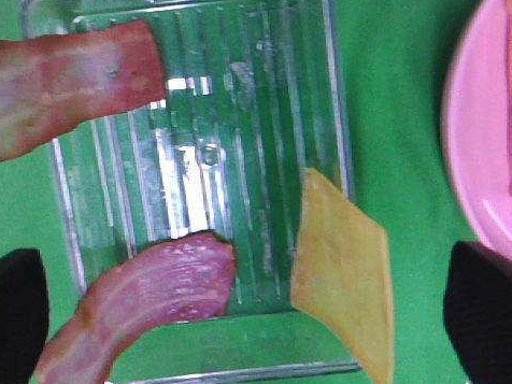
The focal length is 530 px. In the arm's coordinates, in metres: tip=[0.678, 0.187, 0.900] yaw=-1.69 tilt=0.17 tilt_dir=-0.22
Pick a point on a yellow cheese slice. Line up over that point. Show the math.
Yellow cheese slice: at (344, 285)
Where the gripper would land: (234, 141)
Offset right in the image ≈ 0.054 m
Offset up in the image ≈ -0.062 m
Image right, in the arm's axes = (cos(yaw), sin(yaw)) = (cos(-1.69), sin(-1.69)) = (-0.119, -0.993)
Image up, in the arm's axes = (-sin(yaw), cos(yaw)) = (0.993, -0.119)
Move = offset right · image right + offset up · image up = 0.054 · (-0.119, -0.993) + (-0.062) · (0.993, -0.119) = (-0.068, -0.046) m
Goal = tip + move = (0.678, 0.187) + (-0.068, -0.046) = (0.610, 0.141) m
Length of the move = √((-0.068)² + (-0.046)²) = 0.082 m
Lined up to begin with (within 0.02 m)? 0.082 ≥ 0.02, so no
